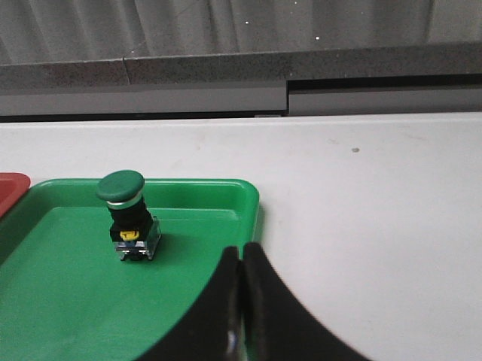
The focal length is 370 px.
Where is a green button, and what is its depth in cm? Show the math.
Position in the image: (119, 186)
Endpoints: (97, 186), (142, 186)
Apparent size = 142 − 97 = 45 px
Real size ≈ 3.6 cm
Distance = focal length × real size ÷ apparent size = 370 × 3.6 ÷ 45 = 29.6 cm
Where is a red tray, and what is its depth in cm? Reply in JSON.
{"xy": [13, 183], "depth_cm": 40.9}
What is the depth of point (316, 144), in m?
0.47
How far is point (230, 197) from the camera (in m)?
0.37
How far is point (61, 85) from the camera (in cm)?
54.9
